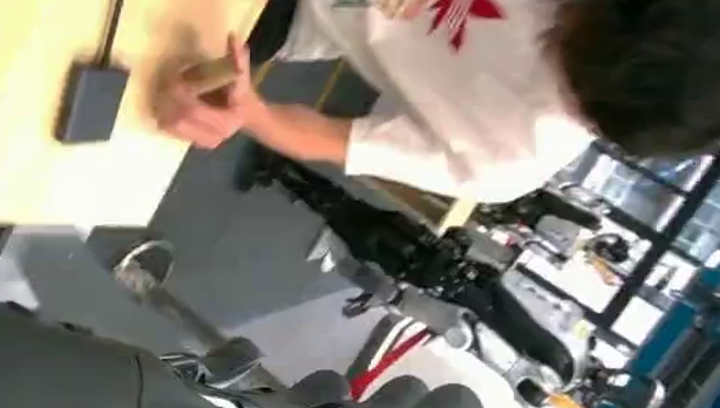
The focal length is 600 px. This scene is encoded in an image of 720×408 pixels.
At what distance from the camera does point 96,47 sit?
507mm

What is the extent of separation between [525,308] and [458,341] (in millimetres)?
248

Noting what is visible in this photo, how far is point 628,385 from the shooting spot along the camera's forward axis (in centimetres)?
187.5

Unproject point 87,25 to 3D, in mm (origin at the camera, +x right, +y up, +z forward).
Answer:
(-227, 148, 486)

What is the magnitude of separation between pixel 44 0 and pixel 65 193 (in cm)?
19.5

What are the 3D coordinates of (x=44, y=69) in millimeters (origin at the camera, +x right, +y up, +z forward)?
(-255, 109, 470)

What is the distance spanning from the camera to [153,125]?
629 mm

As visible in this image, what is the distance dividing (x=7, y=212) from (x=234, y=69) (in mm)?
247

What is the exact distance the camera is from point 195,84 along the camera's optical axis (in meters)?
0.583

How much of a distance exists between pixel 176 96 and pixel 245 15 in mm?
148

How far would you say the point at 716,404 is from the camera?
3306 millimetres

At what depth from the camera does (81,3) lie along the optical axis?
0.471m

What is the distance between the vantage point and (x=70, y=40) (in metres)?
0.478

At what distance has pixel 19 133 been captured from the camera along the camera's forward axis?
0.480m

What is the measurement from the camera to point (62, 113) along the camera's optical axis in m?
0.503

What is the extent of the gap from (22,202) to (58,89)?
4.35 inches

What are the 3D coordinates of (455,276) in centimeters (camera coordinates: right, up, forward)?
(32.2, -24.9, 203.8)
